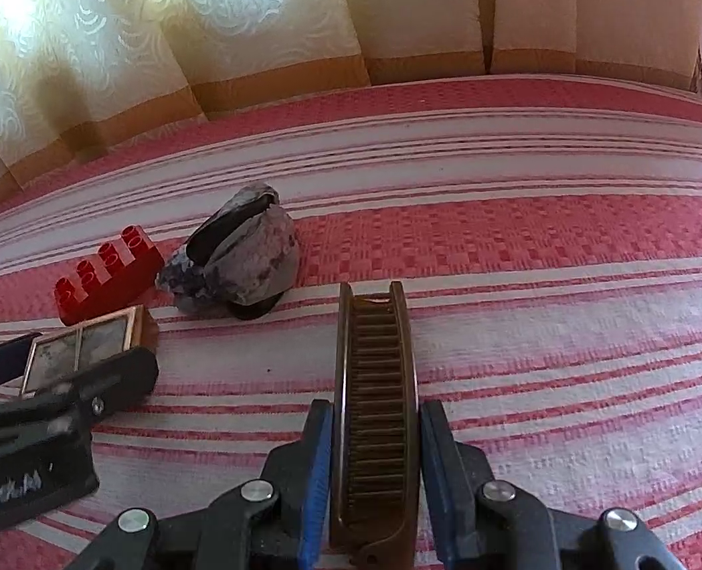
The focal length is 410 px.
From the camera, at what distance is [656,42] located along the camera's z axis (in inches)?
10.40

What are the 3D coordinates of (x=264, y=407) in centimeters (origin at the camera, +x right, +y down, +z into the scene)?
(-3.1, 4.3, 13.9)

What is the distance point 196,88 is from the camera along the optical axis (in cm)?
32.8

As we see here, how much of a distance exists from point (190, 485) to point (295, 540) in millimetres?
73

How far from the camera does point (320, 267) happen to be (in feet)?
0.597

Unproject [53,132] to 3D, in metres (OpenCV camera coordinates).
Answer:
(-0.317, -0.166, 0.331)

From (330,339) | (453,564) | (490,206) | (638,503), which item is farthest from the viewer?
(490,206)

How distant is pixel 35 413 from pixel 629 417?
19.0 cm

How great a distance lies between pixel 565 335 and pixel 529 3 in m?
0.288

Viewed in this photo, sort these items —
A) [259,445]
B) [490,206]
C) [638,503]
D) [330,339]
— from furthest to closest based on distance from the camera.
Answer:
[490,206], [330,339], [259,445], [638,503]

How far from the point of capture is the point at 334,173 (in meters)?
0.238

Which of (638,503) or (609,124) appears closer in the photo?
(638,503)

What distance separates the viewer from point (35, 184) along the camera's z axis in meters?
0.357

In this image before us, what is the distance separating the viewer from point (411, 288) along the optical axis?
0.543 feet

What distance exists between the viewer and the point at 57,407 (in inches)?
3.75

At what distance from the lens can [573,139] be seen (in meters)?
0.233

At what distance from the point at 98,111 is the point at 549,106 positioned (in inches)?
15.92

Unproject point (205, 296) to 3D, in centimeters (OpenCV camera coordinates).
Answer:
(-6.0, 0.4, 16.3)

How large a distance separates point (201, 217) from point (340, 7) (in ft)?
0.657

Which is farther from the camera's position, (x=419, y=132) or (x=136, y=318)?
(x=419, y=132)

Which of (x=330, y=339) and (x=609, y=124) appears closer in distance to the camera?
(x=330, y=339)

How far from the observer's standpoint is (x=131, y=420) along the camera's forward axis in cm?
14.3

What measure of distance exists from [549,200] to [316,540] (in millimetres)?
189
